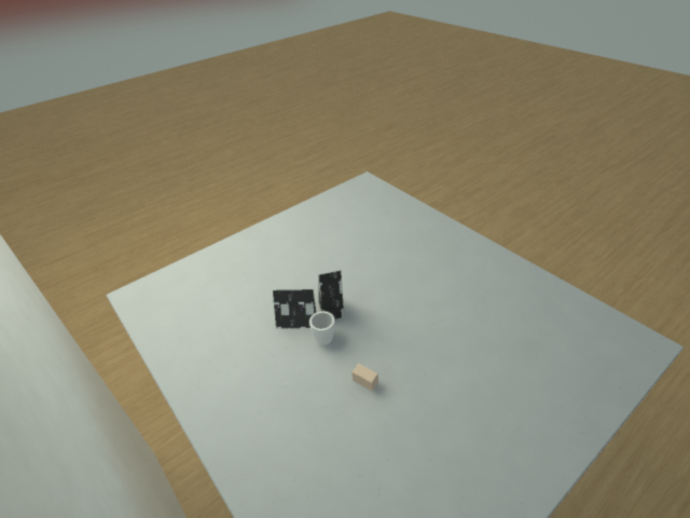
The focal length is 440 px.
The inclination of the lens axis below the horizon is 41°.
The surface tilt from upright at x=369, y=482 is 90°.
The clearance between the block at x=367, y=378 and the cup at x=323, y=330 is 9.2 centimeters.
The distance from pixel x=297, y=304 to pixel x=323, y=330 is 10.3 centimeters.
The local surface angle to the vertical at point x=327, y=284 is 0°.
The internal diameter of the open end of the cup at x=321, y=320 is 4.6 centimeters.
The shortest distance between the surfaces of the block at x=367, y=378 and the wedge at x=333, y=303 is 15.4 centimeters.
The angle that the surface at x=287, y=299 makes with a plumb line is 23°.
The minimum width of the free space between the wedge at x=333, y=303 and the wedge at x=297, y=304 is 1.3 centimeters.
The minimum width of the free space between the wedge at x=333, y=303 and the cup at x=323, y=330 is 2.3 centimeters.
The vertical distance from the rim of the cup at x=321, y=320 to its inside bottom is 5.3 centimeters.
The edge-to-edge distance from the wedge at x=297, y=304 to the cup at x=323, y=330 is 1.9 centimeters.
